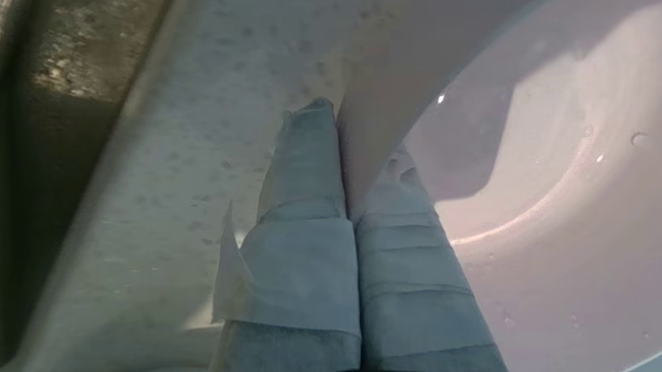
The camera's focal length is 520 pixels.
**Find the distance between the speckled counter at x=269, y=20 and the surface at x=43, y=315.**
11.9cm.

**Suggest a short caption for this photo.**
Wrapped gripper holding a bowl's rim

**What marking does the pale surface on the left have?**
It is speckled with small, darker grey spots.

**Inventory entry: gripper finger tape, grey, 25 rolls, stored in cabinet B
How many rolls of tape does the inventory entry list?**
25 rolls

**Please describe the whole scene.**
Two gripper fingers wrapped in pale grey-blue tape reach in from the bottom, on either side of the rim of a pale pinkish bowl or basin. The bowl has some droplets inside and is partly lit by bright light. To the left is a pale speckled surface, with a darker brown area beyond its edge.

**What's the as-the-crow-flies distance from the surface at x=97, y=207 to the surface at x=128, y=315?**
4.9cm.

